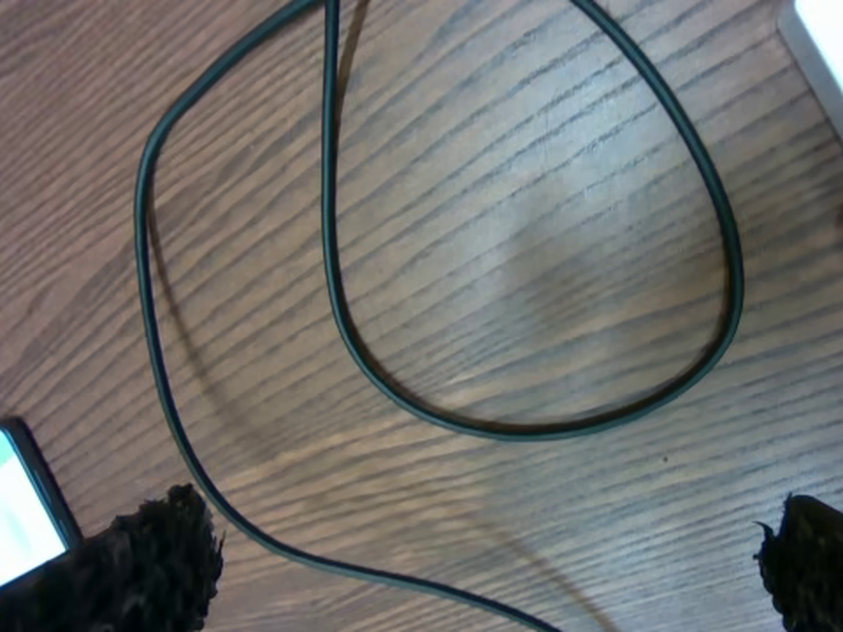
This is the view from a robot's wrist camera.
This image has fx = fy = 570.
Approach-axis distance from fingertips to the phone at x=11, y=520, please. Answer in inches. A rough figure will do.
approximately 6 in
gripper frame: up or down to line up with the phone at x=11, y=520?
down
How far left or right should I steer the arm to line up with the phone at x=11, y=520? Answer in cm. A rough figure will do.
26 cm to the left
